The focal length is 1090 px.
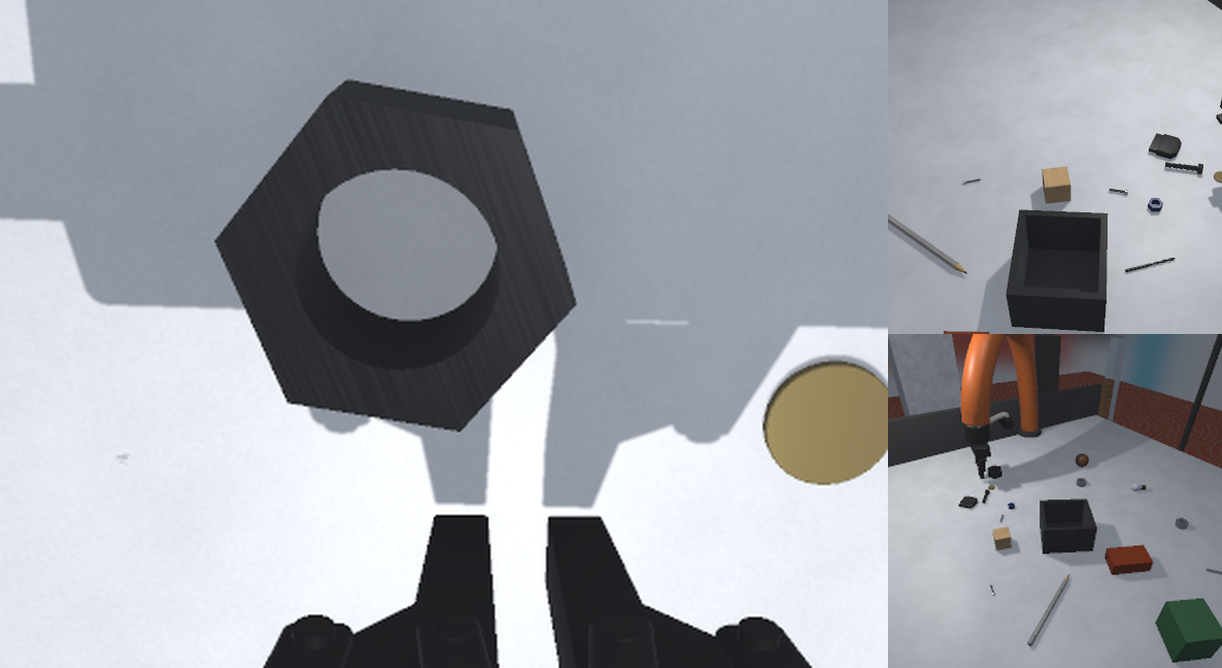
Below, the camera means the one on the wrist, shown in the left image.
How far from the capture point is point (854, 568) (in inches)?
6.53

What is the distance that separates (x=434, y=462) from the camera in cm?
16.2

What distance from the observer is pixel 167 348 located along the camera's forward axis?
15.8 centimetres

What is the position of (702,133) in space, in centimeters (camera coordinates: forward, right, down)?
(14.6, 3.5, -2.7)

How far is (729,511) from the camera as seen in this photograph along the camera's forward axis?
16.3 centimetres

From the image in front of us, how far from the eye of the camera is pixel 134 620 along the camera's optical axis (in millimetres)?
173

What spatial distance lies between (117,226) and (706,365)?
85 mm

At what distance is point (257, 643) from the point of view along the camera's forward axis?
17.3cm

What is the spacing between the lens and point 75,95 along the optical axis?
147mm

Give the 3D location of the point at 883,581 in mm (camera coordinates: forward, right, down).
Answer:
(166, 68, 39)

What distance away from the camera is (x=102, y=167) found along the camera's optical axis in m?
0.15

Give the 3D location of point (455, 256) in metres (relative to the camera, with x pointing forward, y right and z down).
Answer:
(0.152, 0.002, -0.011)

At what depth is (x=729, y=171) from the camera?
0.15m
